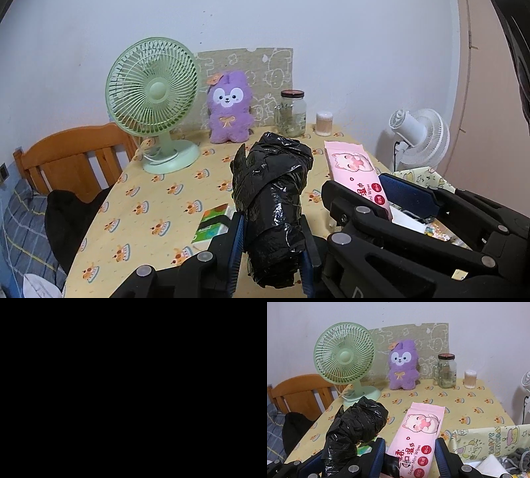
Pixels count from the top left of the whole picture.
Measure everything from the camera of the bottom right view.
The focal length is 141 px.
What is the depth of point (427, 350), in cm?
64.0
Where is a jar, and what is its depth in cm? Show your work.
Pixel: (447, 371)
Edge pixels: (434, 370), (456, 370)
Apparent size = 456 - 434 = 22 px
Actual size ≈ 9.4 cm
Depth = focal length × actual size / apparent size = 141 × 9.4 / 22 = 60.2 cm
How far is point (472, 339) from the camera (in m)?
0.586
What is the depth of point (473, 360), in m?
0.638
